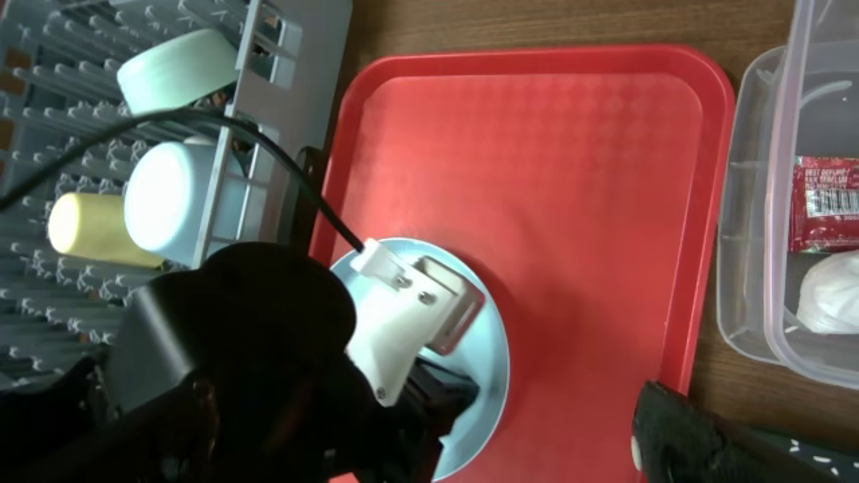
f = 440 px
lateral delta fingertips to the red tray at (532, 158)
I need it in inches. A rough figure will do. It comes to 3 inches right.
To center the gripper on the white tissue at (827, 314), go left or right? Looks like right.
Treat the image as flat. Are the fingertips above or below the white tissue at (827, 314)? In the image, the fingertips are below the white tissue at (827, 314).
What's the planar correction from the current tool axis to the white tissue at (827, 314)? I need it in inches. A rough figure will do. Shift 8 inches right and 2 inches down.
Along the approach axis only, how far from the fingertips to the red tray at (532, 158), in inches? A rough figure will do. About 10 inches, forward only.
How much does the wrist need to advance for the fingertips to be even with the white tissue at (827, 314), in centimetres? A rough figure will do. 11 centimetres in the pointing direction.
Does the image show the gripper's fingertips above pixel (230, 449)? Yes.
